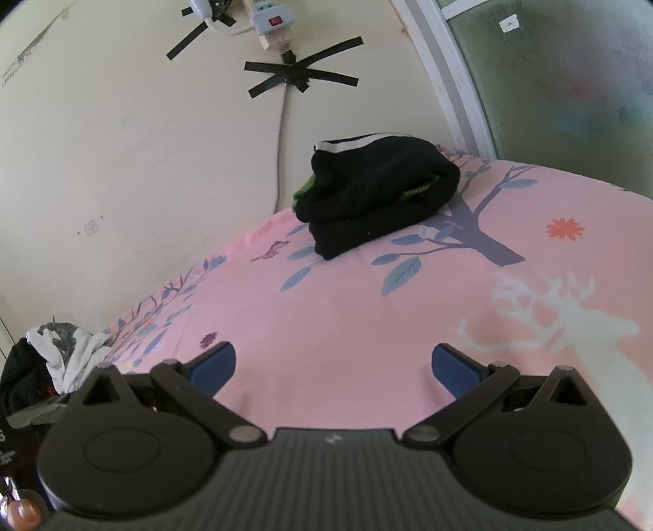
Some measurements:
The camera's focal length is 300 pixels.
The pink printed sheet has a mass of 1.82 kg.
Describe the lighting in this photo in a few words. Soft, even and slightly dim indoor light.
Can you tell if the spot at (x=534, y=87) is closer to the camera than the spot at (x=206, y=63)? (yes/no) Yes.
What's the range from the camera to the taped power strip at (x=271, y=22) (meters)? Approx. 0.400 meters.
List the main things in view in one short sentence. There is a pink patterned sheet, a folded black garment, a pile of dark and white fabric, a wall with cords and black tape, a frosted panel, and the black gripper.
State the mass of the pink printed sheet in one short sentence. The pink printed sheet has a mass of 1.82 kg.
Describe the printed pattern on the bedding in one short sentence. It is printed with a white deer, blue-grey branches and leaves, and small reddish motifs on a pink background.
